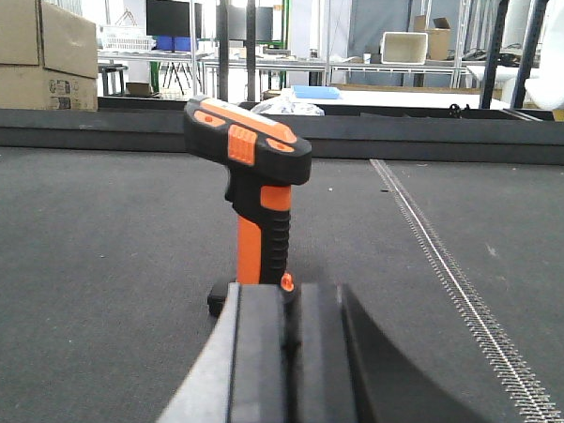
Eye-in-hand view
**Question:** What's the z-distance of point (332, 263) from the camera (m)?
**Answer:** 0.520 meters.

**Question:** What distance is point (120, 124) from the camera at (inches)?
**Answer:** 37.2 inches.

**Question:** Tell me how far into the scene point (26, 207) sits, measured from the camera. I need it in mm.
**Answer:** 652 millimeters.

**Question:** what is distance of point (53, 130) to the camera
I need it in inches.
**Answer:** 37.5 inches.

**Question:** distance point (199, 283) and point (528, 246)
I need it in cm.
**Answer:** 40.1 centimeters.

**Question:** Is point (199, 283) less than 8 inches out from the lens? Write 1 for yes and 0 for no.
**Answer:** 0

